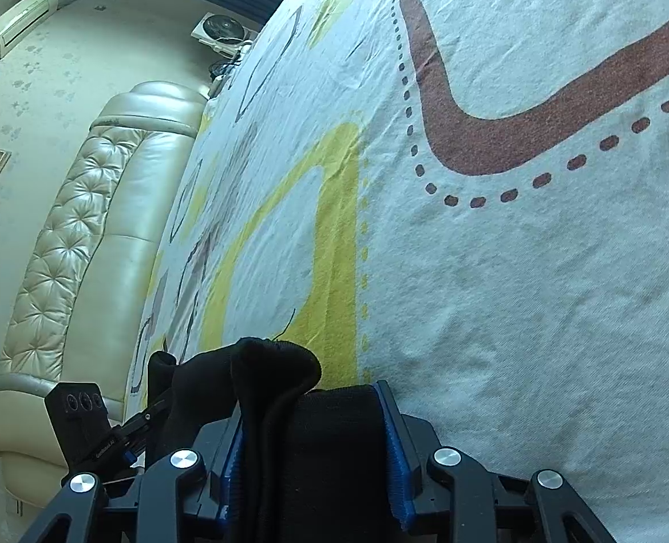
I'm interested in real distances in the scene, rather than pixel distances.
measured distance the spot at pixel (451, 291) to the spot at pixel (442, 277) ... 0.7 centimetres.
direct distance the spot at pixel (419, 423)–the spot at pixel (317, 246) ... 12.1 centimetres.
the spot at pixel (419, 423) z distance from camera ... 9.1 centimetres.
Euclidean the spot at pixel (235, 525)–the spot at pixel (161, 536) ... 2.9 centimetres.
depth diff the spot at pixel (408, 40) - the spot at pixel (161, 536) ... 13.3 centimetres.
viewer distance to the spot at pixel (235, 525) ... 6.8 centimetres.
